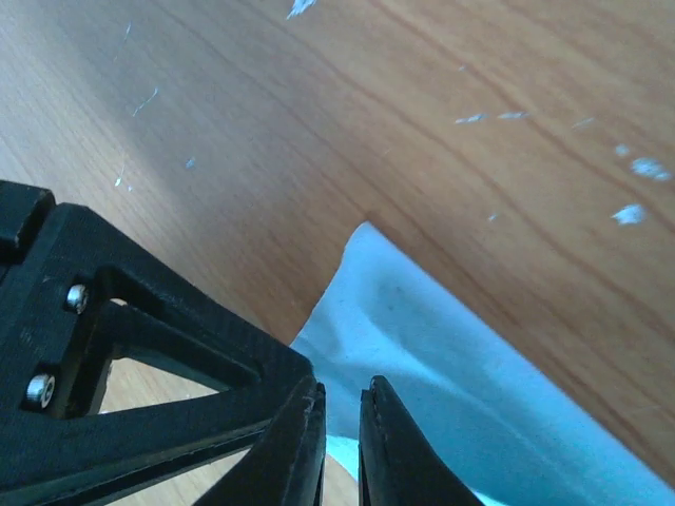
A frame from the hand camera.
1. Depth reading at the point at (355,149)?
About 114 mm from the camera.
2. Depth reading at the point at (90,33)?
About 186 mm from the camera.
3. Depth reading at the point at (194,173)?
About 155 mm from the camera.
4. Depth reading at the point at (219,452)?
About 116 mm from the camera.
